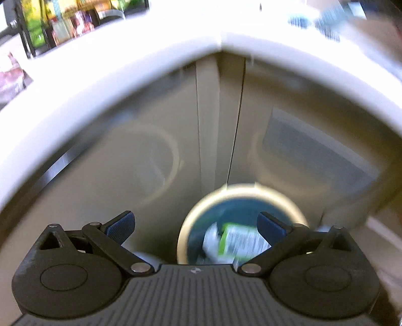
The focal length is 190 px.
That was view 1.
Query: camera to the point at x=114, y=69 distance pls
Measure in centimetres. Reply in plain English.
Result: Maybe 15.0cm.
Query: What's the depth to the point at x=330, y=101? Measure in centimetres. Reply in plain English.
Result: It's about 23.6cm away.
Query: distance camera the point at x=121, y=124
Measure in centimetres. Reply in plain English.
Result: It's 21.1cm away.
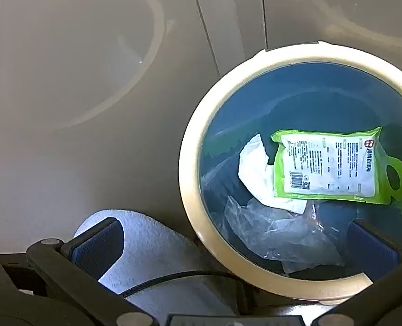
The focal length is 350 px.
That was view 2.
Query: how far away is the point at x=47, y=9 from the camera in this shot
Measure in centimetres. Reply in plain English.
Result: The point at x=47, y=9 sits about 22.9cm away.
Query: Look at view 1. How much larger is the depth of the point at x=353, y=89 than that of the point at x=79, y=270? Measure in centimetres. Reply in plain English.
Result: By about 12.8cm.
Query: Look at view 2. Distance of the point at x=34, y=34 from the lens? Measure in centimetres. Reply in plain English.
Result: It's about 23.2cm away.
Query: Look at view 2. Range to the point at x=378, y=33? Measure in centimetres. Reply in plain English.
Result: 34.8cm or so.
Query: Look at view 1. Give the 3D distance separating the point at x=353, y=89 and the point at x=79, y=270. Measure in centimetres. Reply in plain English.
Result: Around 30.7cm.
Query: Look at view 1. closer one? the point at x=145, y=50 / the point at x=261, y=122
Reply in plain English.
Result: The point at x=145, y=50 is closer.
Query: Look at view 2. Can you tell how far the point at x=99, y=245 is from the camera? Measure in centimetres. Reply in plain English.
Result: Approximately 11.6cm.
